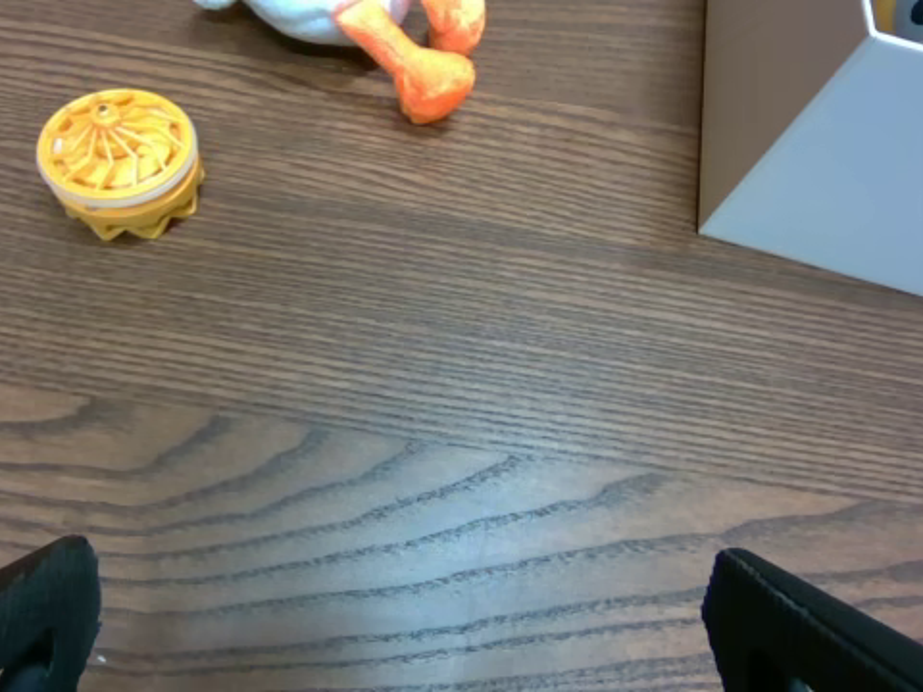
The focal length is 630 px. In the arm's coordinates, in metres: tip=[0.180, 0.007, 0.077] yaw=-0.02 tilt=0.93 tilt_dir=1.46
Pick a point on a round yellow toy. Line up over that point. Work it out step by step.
Round yellow toy: at (120, 164)
Going straight down, the gripper lands at: (363, 610)
Gap right in the picture ~ -0.085 m
Gap up in the picture ~ 0.130 m
Picture right, in the arm's axes = (cos(yaw), sin(yaw)) = (cos(-0.02), sin(-0.02)) = (1.000, -0.020)
Picture up, in the arm's axes = (-sin(yaw), cos(yaw)) = (0.020, 1.000)
Move = gap right * picture right + gap up * picture up = -0.085 * (1.000, -0.020) + 0.130 * (0.020, 1.000) = (-0.082, 0.132) m
New position = tip + move = (0.180, 0.007) + (-0.082, 0.132) = (0.098, 0.139) m
Distance to move = sqrt((-0.082)**2 + 0.132**2) = 0.155 m
Lined up before moving (within 0.02 m)? 0.155 >= 0.02, so no
